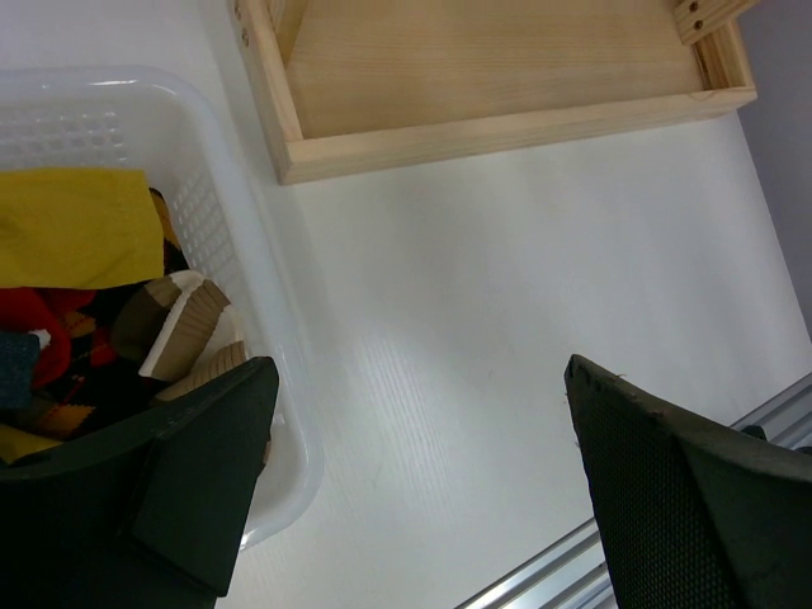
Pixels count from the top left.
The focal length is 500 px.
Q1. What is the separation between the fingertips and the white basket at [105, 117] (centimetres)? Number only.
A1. 24.6

